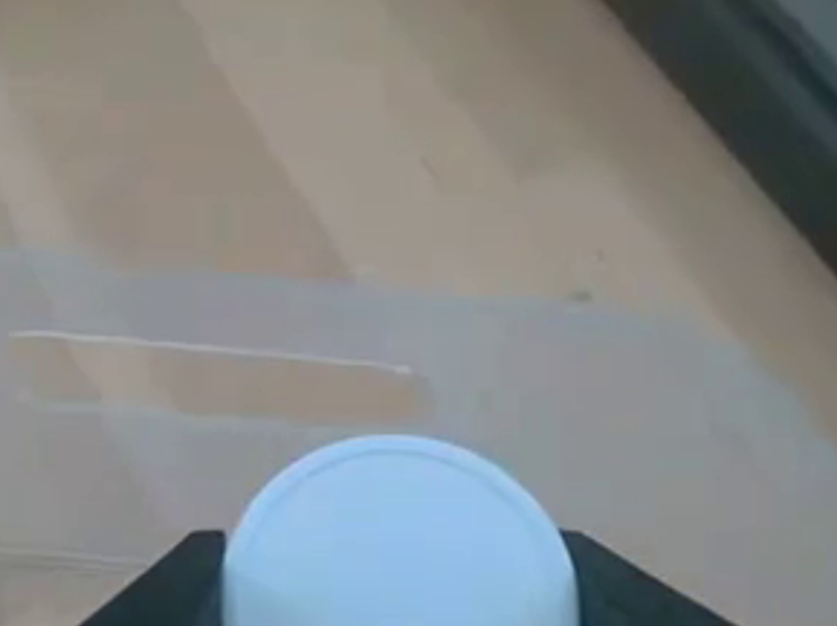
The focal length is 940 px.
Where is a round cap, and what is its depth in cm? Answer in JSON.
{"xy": [398, 578], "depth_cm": 9.8}
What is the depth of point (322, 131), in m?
0.217
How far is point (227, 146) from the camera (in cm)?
21.4
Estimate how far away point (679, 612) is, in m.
0.085
